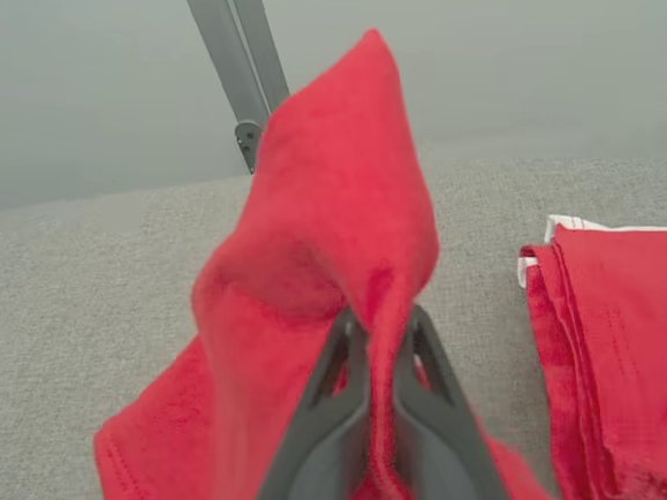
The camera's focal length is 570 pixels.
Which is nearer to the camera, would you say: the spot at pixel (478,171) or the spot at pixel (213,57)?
Should be the spot at pixel (478,171).

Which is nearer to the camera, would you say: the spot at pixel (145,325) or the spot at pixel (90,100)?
Should be the spot at pixel (145,325).

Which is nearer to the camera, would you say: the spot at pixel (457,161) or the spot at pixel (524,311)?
Should be the spot at pixel (524,311).

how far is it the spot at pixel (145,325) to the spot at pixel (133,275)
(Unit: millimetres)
Roughly 45 millimetres.

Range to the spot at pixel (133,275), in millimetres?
The camera is 366 millimetres from the spot at pixel (133,275).

